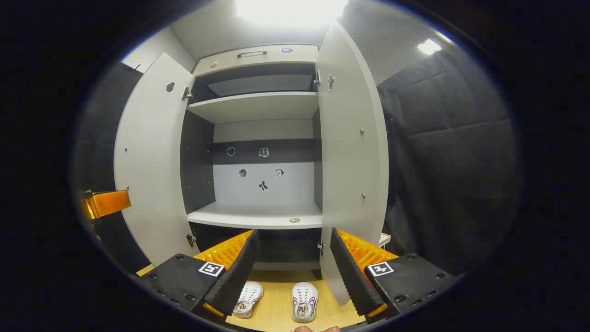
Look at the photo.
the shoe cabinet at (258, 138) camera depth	67.2 centimeters
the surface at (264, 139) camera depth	67.3 centimeters
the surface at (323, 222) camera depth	38.8 centimeters
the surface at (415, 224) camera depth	66.8 centimeters
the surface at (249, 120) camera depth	65.4 centimeters
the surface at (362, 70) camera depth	13.4 centimeters
